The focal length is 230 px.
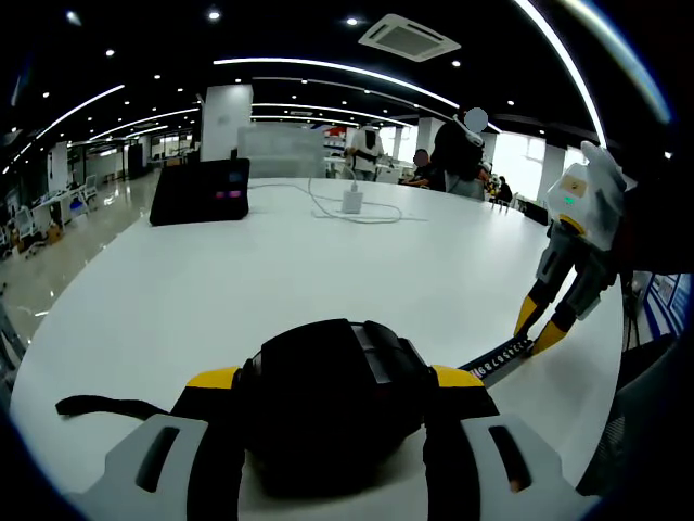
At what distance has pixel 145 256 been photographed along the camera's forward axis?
268mm

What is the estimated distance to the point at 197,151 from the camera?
4.134 meters

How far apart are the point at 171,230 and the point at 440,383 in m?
0.485

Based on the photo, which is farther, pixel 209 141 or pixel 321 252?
pixel 209 141

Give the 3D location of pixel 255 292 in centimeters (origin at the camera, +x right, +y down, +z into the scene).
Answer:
(-9.3, 3.2, 23.8)

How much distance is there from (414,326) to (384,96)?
229.24 inches

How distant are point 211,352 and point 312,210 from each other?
0.438 metres

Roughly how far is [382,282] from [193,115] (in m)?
6.507

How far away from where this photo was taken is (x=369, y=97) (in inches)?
188.71

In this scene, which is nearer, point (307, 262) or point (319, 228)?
point (307, 262)

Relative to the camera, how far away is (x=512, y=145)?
416.5 cm

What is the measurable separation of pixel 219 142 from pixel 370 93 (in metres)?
3.704

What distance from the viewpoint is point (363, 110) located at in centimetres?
537.4

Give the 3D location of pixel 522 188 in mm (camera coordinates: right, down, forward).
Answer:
(4558, -1886, 4166)

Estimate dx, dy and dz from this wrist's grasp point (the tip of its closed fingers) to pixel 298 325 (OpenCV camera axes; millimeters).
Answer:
(-42, -2, 89)

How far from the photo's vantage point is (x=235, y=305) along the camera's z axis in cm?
21.5

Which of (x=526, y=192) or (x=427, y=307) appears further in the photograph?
(x=526, y=192)

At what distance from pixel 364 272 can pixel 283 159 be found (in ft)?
3.207

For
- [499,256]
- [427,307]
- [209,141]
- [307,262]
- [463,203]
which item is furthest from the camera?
[209,141]

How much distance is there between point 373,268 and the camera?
314mm

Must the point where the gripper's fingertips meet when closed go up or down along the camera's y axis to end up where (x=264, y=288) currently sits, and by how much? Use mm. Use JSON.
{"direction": "up", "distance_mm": 31}

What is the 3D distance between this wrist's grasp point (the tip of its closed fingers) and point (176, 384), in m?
0.132

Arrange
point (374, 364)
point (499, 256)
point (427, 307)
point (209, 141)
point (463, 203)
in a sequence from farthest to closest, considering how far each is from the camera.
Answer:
point (209, 141)
point (463, 203)
point (499, 256)
point (427, 307)
point (374, 364)

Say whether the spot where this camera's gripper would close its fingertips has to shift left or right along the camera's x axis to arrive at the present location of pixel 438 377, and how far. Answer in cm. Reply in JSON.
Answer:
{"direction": "right", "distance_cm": 3.9}

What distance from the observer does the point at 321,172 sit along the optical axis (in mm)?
1149

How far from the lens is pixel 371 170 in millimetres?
2799

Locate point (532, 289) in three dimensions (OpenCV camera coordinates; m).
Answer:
(0.206, 0.027, 0.179)
